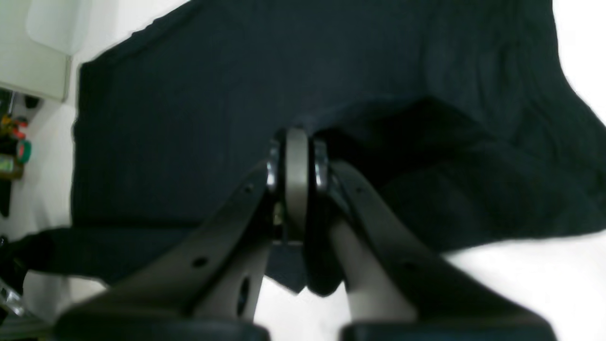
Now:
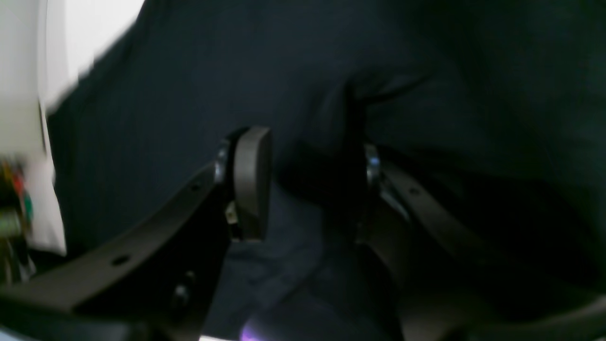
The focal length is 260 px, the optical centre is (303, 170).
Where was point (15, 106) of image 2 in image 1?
[46, 48]
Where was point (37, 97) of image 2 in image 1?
[68, 48]
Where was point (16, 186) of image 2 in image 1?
[13, 130]
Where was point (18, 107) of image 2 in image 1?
[48, 50]
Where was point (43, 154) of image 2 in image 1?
[61, 102]
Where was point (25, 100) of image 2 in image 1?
[56, 45]
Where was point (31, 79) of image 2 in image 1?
[66, 29]
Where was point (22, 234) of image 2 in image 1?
[11, 180]
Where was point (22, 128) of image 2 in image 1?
[48, 70]
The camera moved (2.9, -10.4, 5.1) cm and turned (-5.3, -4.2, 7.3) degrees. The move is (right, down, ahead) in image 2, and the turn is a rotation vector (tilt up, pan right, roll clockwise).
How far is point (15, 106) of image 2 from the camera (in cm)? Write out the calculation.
Same point in image 1: (46, 48)
Lens distortion: too large to triangulate
Depth by eye ≈ 46.4 cm
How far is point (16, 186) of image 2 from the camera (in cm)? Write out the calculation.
Same point in image 1: (13, 130)
Lens distortion: too large to triangulate
Depth by eye ≈ 63.0 cm
